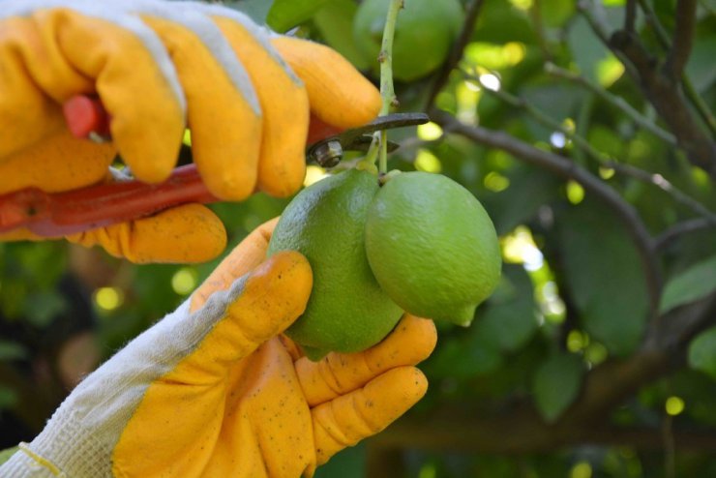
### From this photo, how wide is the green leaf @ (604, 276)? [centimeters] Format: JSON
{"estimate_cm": 5.1}

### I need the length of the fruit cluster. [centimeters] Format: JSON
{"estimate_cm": 9.7}

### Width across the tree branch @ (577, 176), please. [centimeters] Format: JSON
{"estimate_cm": 0.9}

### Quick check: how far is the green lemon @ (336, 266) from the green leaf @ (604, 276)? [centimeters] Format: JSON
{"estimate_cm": 39.2}

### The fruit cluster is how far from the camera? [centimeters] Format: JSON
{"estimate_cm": 64.5}

